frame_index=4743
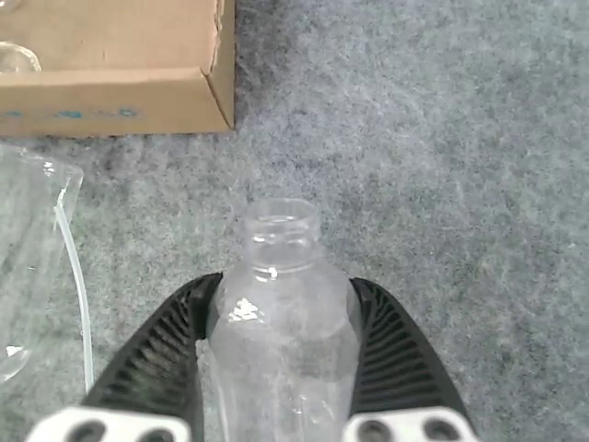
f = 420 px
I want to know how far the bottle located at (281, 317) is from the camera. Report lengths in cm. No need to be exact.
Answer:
13 centimetres.
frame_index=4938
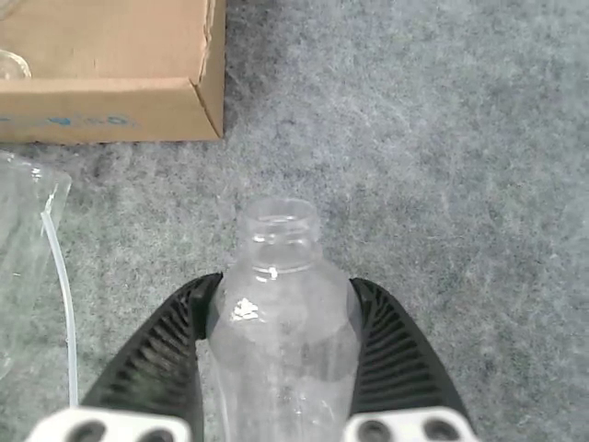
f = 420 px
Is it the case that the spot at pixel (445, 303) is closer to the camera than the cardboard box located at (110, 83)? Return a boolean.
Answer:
False
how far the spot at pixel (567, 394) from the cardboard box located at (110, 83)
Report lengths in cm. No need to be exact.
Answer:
Estimated: 21 centimetres.
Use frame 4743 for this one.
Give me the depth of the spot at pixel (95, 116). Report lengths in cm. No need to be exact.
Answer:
Somewhere near 17 centimetres.
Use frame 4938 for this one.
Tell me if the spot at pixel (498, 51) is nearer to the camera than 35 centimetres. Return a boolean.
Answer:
True
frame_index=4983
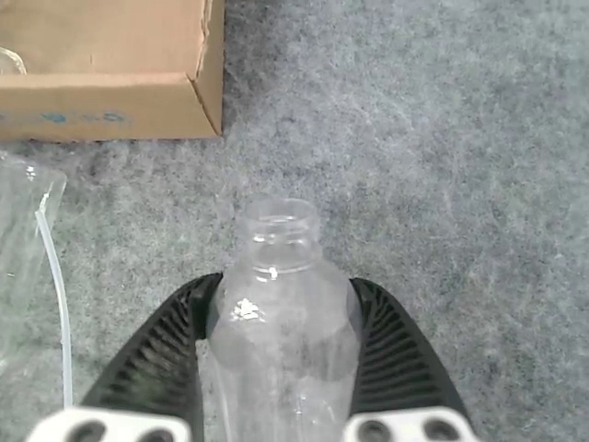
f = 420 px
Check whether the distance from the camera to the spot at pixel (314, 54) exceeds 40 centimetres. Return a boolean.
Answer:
False
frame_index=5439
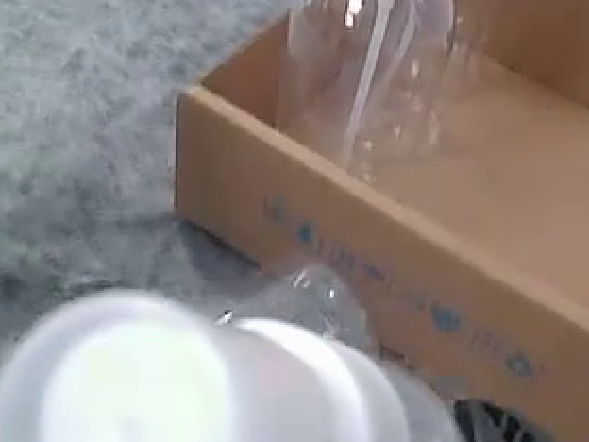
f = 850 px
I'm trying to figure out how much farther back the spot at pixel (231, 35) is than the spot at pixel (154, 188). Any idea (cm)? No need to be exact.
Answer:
By about 6 centimetres.
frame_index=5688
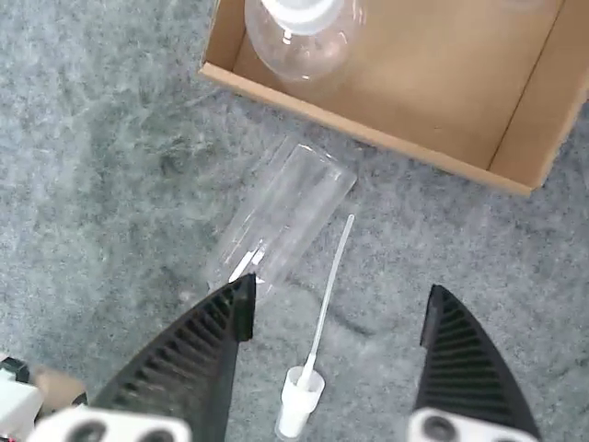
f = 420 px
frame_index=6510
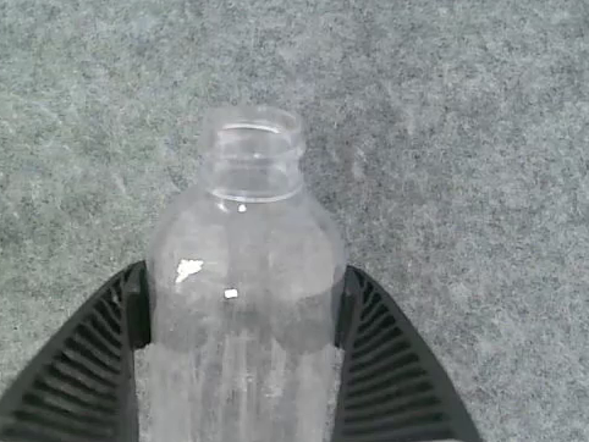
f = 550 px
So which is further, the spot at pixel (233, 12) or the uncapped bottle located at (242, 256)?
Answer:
That would be the spot at pixel (233, 12).
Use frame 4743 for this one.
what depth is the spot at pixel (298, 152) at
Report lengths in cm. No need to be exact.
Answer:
19 centimetres, roughly.
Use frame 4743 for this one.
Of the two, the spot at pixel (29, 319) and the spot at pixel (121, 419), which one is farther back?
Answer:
The spot at pixel (29, 319), I'd say.
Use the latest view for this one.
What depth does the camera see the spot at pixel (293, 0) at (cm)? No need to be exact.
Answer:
I'd say 24 centimetres.
